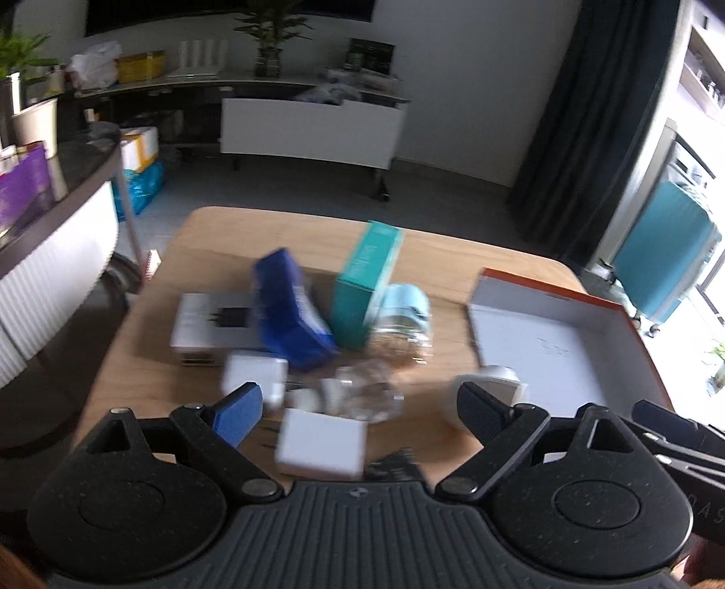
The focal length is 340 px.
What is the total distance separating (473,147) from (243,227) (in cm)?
142.1

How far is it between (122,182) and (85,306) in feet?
1.19

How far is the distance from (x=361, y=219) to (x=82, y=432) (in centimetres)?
108.6

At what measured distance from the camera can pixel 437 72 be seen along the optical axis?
115.8 centimetres

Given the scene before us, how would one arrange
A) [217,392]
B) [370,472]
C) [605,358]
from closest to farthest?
1. [370,472]
2. [217,392]
3. [605,358]

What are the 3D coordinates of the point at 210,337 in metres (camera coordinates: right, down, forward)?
(-0.109, 0.020, 0.227)

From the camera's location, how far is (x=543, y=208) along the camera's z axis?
1227mm

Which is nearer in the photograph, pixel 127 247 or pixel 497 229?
pixel 127 247

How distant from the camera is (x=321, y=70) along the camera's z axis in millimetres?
1018

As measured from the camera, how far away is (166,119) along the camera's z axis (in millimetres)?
1035

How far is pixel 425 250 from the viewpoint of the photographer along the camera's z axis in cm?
40.6

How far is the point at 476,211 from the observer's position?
1.40m

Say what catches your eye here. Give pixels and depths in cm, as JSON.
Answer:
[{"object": "teal carton", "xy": [365, 280], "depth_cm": 23.7}, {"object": "blue packet", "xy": [290, 312], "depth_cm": 21.8}, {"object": "flat white box", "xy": [213, 325], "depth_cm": 23.4}, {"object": "wooden table", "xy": [190, 253], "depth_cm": 32.4}, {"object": "pale-blue-lidded jar", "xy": [403, 316], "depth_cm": 25.6}]

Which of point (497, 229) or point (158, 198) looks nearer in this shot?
point (158, 198)

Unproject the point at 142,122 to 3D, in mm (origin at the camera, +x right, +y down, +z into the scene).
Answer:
(-861, -739, 975)

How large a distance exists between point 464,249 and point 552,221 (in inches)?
41.03

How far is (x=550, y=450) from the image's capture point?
8.3 centimetres

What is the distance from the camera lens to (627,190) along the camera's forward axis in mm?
946
